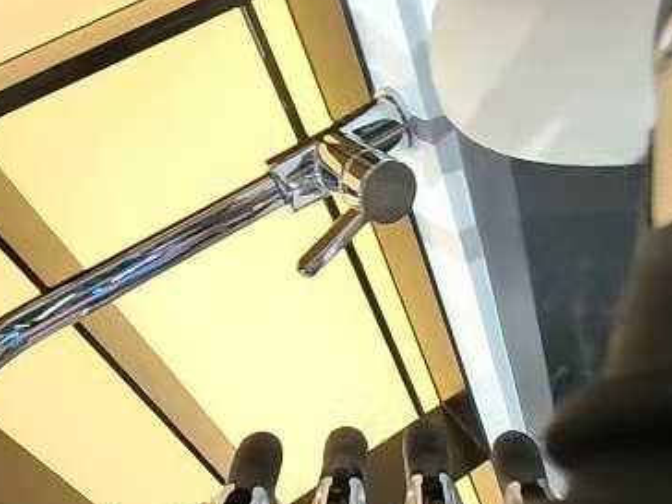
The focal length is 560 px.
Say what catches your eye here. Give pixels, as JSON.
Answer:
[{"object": "white plate", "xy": [589, 19]}]

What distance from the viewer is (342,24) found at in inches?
16.11

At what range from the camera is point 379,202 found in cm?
34.4

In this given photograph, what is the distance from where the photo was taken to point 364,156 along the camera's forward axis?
35.6cm

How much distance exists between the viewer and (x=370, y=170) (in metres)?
0.348
